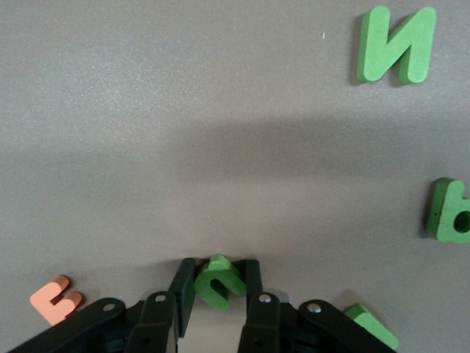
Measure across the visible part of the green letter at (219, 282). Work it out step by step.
True size: about 2.5 cm
Opposite edges: (202, 298), (236, 268)
Size in pixels = sqrt((236 - 202)^2 + (298 - 268)^2) = 45 px
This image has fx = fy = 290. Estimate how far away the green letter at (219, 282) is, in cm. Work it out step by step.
Distance from the camera = focal length * true size / size in pixels = 290 * 2.5 / 45 = 16.1 cm
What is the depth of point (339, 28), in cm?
13.3
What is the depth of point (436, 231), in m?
0.145
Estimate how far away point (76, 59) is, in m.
0.135
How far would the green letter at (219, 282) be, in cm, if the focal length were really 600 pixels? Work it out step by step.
Distance from the camera = focal length * true size / size in pixels = 600 * 2.5 / 45 = 33.3 cm
